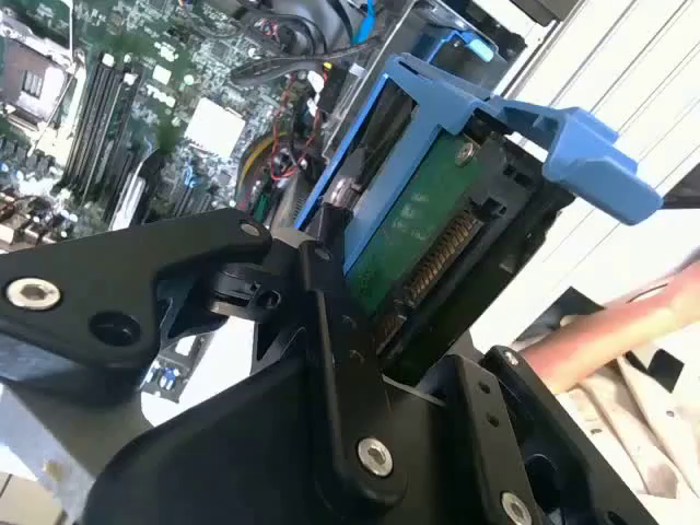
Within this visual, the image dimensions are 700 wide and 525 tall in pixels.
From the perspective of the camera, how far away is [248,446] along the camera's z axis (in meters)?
0.065

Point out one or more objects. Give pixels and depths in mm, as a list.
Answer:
- disk [421, 224]: 114 mm

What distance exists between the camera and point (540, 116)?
0.307ft

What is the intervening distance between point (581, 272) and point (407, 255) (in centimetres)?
48.3

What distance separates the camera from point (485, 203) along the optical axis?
0.097 meters

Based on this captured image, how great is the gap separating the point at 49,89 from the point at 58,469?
0.448 meters

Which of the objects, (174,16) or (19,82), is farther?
(19,82)

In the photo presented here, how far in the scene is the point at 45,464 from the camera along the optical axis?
0.203ft

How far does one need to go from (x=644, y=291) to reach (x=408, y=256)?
2.192 ft

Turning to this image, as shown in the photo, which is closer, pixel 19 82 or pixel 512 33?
pixel 512 33

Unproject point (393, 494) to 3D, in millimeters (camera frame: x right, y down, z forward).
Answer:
(6, 33, 61)

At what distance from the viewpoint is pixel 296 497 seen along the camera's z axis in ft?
0.202

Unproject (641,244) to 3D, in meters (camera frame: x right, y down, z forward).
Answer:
(0.406, -0.022, 0.595)

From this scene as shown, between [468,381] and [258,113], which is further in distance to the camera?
[258,113]

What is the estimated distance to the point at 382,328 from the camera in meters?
0.113

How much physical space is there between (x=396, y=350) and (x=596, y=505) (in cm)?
5.1

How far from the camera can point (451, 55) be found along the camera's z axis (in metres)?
0.309

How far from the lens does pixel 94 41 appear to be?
37.6 centimetres
